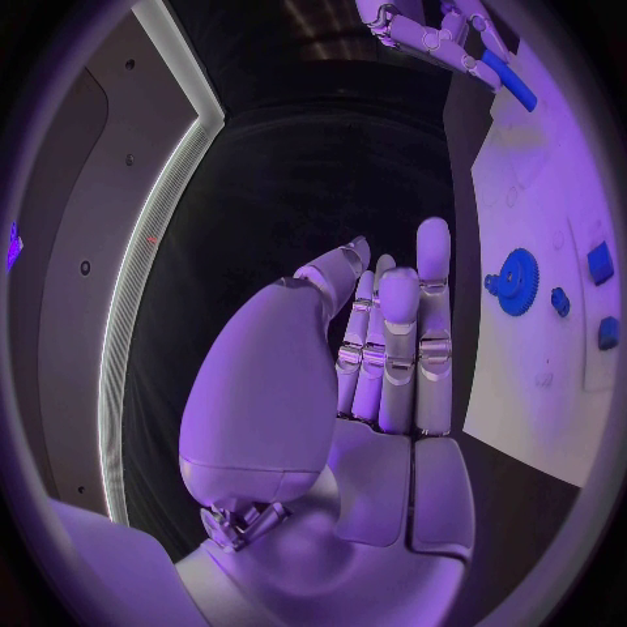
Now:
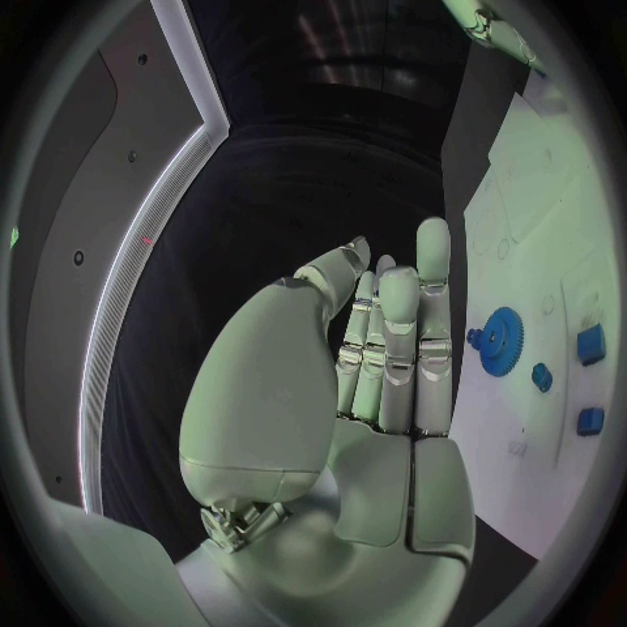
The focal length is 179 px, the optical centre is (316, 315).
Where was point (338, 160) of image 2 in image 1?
[339, 134]
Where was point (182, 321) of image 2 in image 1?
[194, 312]
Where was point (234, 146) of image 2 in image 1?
[231, 135]
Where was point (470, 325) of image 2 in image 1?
[487, 272]
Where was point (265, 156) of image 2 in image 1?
[264, 139]
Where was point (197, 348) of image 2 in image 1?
[211, 335]
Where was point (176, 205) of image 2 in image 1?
[178, 201]
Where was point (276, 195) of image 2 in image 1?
[279, 175]
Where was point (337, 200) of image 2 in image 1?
[341, 173]
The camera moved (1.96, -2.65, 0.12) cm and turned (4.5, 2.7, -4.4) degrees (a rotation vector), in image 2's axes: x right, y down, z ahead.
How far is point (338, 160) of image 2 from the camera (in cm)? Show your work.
Match in image 1: (339, 134)
Lens distortion: too large to triangulate
Estimated depth: about 80.6 cm
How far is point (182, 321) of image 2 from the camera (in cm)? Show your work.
Match in image 1: (194, 312)
Lens distortion: too large to triangulate
Estimated depth: about 72.8 cm
